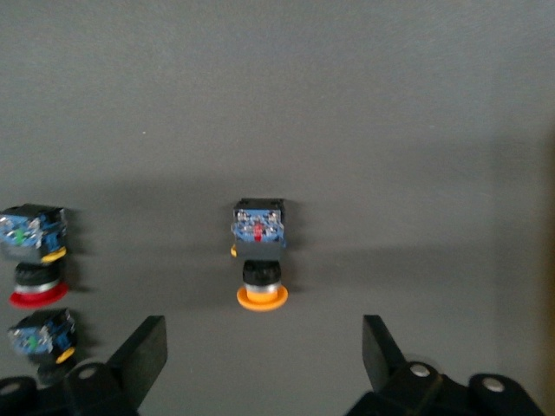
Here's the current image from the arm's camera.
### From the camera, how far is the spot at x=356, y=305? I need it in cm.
About 28cm.

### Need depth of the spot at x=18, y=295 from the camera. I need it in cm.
Around 27cm.

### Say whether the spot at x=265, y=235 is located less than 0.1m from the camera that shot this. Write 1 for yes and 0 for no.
0

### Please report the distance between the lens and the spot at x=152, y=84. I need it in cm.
About 24cm.

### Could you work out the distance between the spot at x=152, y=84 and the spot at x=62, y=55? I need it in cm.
It comes to 7cm.

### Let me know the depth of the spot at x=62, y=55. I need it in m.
The depth is 0.23m.

